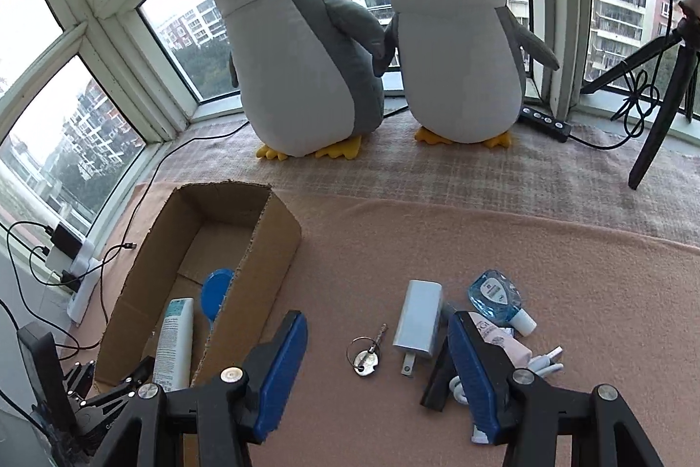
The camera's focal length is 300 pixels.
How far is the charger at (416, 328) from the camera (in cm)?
19.3
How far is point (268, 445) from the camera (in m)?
0.19
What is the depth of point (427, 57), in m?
0.23
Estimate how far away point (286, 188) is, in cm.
33.3
